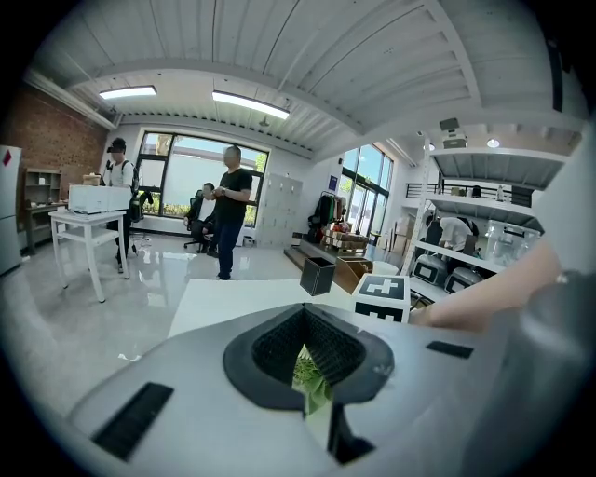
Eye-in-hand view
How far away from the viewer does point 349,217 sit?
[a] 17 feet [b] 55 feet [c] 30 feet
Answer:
a
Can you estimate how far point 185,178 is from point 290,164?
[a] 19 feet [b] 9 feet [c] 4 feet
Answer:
b
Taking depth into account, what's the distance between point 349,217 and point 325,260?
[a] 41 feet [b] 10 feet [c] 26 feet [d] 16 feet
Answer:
d
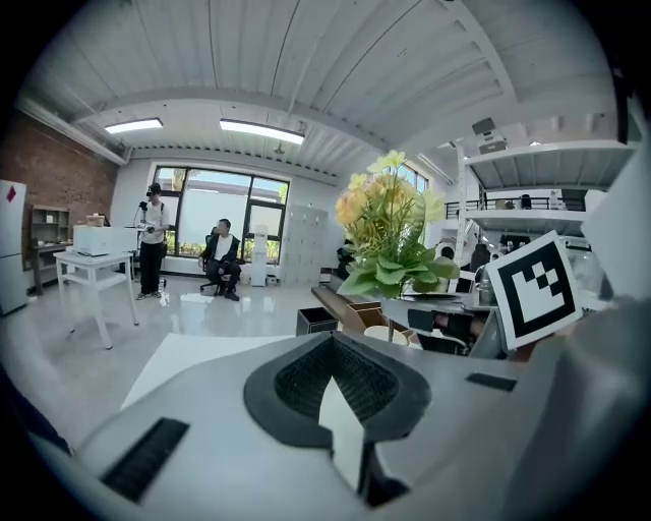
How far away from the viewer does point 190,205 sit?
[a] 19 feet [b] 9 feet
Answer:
b
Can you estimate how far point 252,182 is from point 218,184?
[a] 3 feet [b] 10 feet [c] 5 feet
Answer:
a
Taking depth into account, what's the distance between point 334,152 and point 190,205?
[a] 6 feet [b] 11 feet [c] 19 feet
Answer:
b
